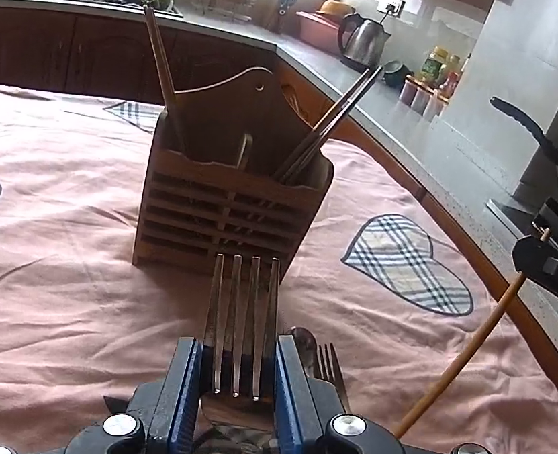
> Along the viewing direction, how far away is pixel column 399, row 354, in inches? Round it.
I'd say 15 inches.
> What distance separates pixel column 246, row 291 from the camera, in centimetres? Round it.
Estimated at 14 centimetres.
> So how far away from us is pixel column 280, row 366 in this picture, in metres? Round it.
0.10 metres, roughly.
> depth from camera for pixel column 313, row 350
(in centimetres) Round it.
Looks like 33 centimetres.
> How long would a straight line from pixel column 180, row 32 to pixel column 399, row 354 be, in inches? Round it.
~50 inches
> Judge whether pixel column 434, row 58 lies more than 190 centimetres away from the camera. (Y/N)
N.
